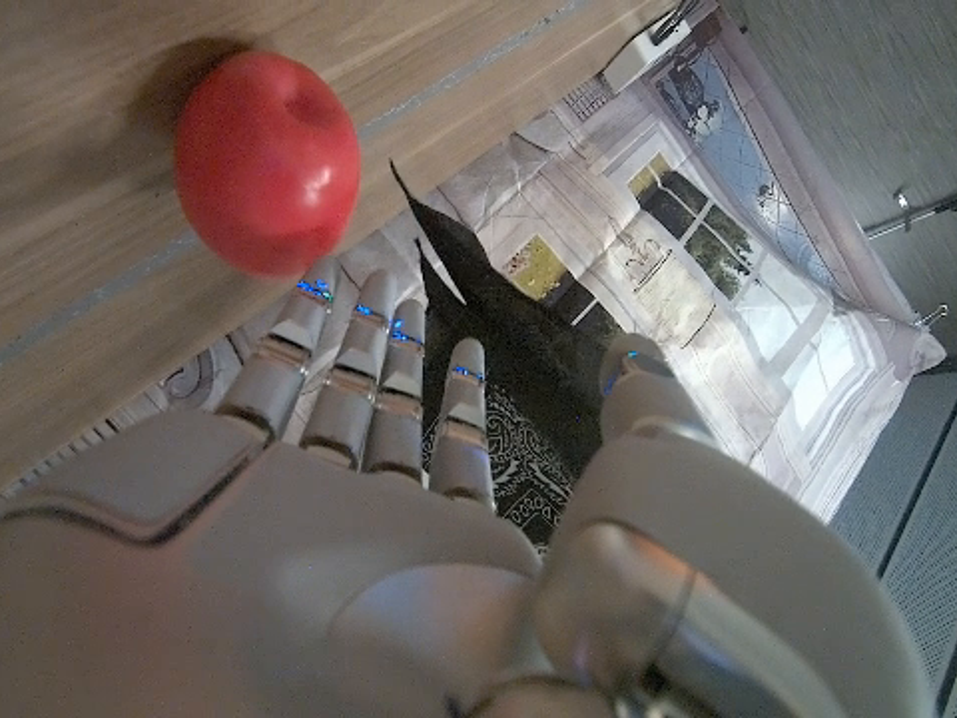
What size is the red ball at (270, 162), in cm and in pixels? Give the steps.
Actual size ~ 7.6 cm
Edges: (202, 240), (333, 92)
Size in the image = sqrt((333 - 202)**2 + (240 - 92)**2) = 198 px
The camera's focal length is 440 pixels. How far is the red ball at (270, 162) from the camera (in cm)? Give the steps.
Distance = focal length * actual size / size in the image = 440 * 7.6 / 198 = 16.9 cm
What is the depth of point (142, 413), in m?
0.499
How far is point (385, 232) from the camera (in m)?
0.609
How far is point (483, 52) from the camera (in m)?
0.350
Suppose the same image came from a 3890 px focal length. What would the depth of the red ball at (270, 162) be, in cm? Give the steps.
Distance = focal length * actual size / size in the image = 3890 * 7.6 / 198 = 149.3 cm
